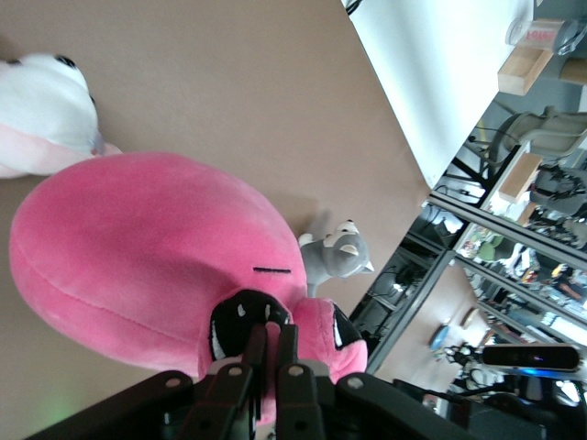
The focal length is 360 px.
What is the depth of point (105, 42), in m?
0.436
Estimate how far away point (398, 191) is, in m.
1.099
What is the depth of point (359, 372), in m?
0.114
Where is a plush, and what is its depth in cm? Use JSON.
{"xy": [149, 256], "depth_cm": 17.0}
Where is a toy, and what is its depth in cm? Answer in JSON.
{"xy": [339, 256], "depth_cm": 79.6}
